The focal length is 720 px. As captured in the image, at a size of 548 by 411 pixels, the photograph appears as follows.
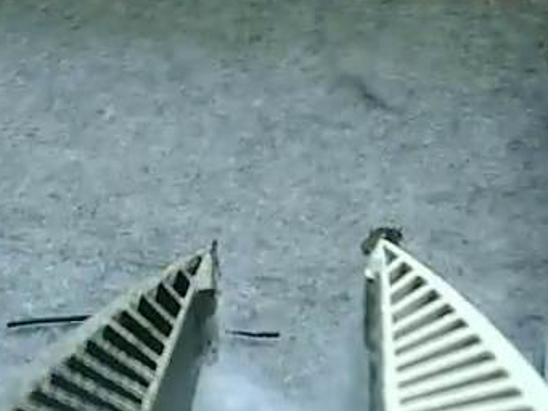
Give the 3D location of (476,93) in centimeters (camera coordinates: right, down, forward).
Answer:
(9.2, -5.1, 33.4)

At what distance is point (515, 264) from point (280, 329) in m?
0.093

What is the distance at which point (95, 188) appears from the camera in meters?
0.330

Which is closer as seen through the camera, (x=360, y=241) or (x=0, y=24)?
(x=360, y=241)

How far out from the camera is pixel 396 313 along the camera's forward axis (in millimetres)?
114

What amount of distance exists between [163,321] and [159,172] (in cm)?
21.8

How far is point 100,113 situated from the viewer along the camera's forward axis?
35.6 centimetres

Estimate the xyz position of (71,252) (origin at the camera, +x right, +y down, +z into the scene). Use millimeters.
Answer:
(-88, 21, 312)

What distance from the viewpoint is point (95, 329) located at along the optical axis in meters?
0.110

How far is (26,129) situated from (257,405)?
185mm

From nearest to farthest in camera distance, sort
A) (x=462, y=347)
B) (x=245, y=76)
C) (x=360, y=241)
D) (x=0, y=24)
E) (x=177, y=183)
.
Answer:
(x=462, y=347), (x=360, y=241), (x=177, y=183), (x=245, y=76), (x=0, y=24)

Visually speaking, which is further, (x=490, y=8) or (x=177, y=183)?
(x=490, y=8)

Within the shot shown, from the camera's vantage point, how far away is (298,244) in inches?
11.85

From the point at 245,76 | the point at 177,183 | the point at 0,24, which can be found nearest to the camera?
the point at 177,183

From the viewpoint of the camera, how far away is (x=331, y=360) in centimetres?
27.2

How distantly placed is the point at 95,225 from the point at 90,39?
0.404 ft

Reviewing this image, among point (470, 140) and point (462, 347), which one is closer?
point (462, 347)

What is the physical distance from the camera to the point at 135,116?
352 millimetres

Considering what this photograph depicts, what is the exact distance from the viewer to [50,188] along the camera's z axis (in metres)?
0.333

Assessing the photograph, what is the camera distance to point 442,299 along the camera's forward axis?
11.4 centimetres

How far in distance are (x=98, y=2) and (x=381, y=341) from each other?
1.130 ft

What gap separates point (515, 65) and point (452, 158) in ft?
0.205

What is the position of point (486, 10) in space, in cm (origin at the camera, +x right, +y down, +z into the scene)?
(10.5, -9.7, 36.2)
